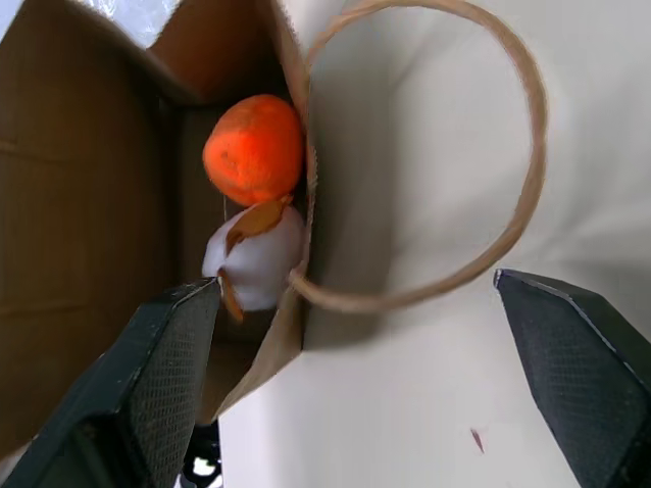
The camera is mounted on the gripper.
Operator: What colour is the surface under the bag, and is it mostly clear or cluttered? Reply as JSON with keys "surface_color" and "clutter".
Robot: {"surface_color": "white", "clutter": "mostly clear"}
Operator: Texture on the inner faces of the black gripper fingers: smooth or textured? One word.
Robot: Textured
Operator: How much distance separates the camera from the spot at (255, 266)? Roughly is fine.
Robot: 19 cm
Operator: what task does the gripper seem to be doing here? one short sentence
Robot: It seems to be packing items into a brown paper bag or taking them out.
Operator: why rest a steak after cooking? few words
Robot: So the juices redistribute
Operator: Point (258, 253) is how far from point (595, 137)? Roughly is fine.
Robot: 14 cm
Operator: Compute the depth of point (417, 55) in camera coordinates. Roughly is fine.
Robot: 17 cm
